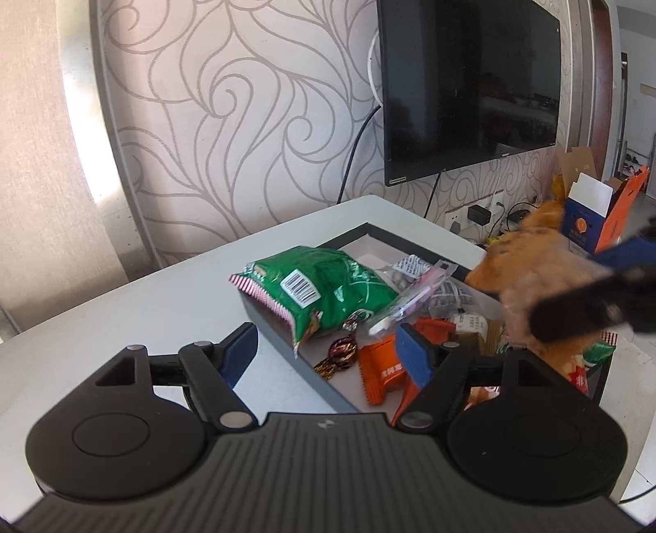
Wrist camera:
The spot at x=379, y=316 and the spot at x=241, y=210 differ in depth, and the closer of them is the spot at x=379, y=316.
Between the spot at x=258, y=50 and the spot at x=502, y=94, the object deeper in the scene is the spot at x=502, y=94.
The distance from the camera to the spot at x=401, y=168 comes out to 57.9 cm.
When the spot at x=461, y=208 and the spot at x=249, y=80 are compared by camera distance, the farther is the spot at x=461, y=208.
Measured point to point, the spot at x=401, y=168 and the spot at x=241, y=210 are 31.9 cm apart.
